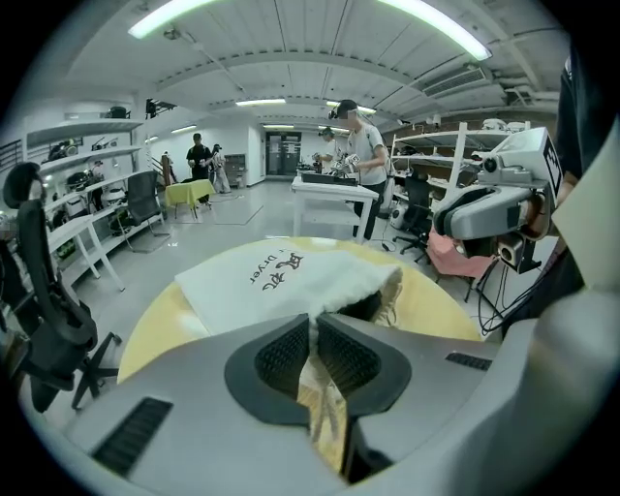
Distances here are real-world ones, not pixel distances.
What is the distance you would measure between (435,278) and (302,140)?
6.10 m

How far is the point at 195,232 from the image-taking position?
1.97m

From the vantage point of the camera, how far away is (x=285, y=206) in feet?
10.74

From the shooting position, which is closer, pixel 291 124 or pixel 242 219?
pixel 242 219

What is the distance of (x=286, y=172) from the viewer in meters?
5.56

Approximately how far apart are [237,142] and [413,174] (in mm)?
5757

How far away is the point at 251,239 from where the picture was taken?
1941 mm

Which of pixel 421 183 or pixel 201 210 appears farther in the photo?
pixel 201 210

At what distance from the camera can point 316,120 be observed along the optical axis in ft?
15.52

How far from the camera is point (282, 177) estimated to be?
562.1cm

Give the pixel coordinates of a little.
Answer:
(367,308)

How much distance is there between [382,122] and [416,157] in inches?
117.12

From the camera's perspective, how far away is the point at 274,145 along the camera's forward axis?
516.7 cm

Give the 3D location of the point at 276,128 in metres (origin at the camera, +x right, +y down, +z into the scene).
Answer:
(-1.383, -4.654, 4.898)

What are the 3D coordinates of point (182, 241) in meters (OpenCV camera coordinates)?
(-1.853, -0.039, 1.721)

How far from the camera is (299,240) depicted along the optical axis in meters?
0.44

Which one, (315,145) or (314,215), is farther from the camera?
(315,145)

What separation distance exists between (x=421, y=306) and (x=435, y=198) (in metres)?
2.91
